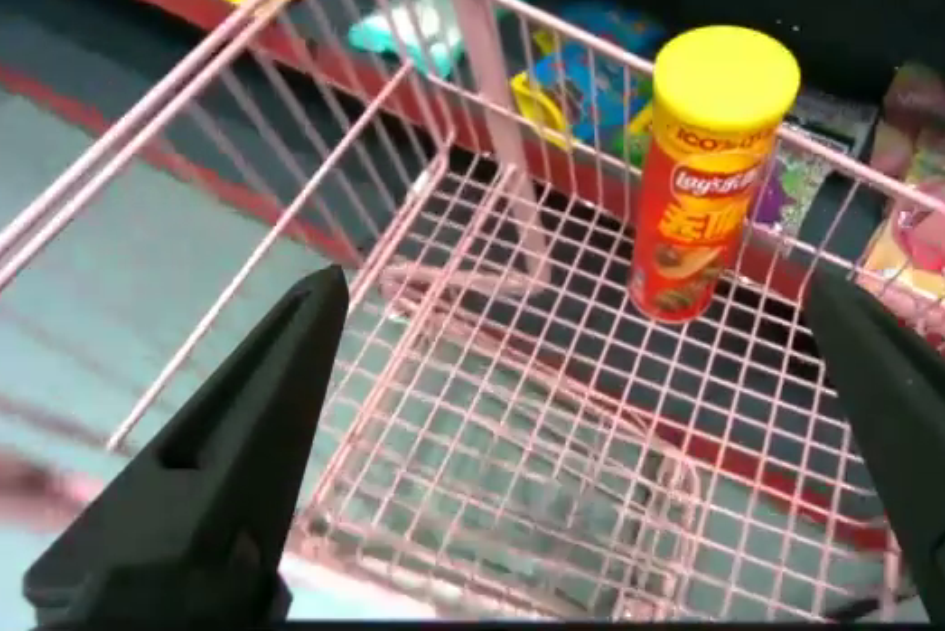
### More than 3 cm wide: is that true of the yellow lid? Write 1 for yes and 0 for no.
1

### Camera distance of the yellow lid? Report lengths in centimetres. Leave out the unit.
28.0

